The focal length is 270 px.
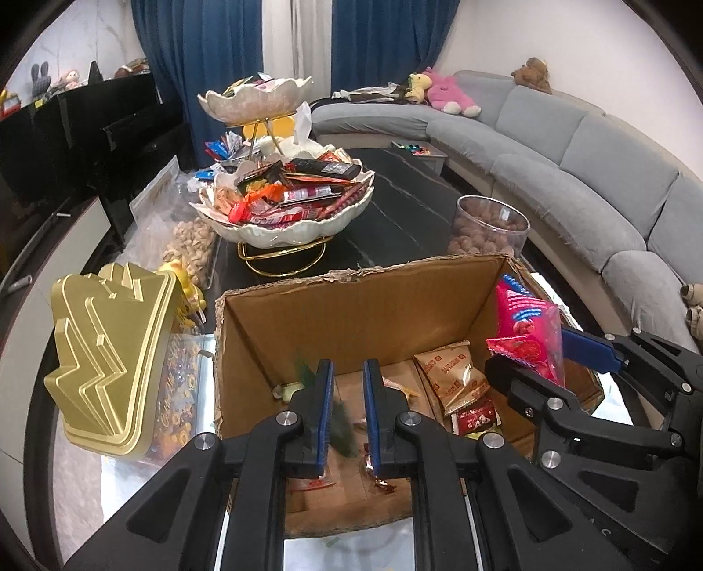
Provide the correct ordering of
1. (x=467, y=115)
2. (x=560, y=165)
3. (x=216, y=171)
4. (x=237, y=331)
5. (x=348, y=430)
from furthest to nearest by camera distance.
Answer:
(x=467, y=115) > (x=560, y=165) > (x=216, y=171) > (x=348, y=430) > (x=237, y=331)

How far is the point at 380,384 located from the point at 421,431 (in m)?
0.030

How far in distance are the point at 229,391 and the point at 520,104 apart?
2.192m

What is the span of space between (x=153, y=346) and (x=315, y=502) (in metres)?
0.204

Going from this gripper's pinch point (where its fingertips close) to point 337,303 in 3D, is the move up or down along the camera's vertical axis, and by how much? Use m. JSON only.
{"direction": "up", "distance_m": 0.031}

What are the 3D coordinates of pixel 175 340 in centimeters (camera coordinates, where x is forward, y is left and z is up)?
(23.7, 17.9, -4.4)

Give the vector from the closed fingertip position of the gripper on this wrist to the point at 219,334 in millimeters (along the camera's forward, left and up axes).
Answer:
(17, 77, 13)

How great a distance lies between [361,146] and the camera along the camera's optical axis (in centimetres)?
157.0

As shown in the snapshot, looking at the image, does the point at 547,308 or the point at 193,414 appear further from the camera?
the point at 193,414

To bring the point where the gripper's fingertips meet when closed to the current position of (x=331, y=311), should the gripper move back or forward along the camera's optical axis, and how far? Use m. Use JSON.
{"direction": "forward", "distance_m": 0.072}

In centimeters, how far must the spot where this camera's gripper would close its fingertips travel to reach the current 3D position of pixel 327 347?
10.7

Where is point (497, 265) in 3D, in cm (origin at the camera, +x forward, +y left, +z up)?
(21.1, -13.1, 2.9)

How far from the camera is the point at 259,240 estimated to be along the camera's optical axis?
31.7cm

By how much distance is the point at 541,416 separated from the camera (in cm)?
7.6

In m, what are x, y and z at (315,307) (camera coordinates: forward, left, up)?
(0.195, 0.024, -0.006)

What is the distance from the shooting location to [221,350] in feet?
0.471

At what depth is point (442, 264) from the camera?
19.7cm

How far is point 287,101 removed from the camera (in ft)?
1.062

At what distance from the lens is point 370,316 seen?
8.55 inches

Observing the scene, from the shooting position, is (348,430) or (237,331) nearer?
(237,331)

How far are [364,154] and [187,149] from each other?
1.812 m

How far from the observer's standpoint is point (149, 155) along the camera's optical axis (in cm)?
116.7

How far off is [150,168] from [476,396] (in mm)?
1957

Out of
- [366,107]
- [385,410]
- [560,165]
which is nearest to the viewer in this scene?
[385,410]

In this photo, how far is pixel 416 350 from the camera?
0.279m

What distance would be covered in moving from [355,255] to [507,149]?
117.8cm
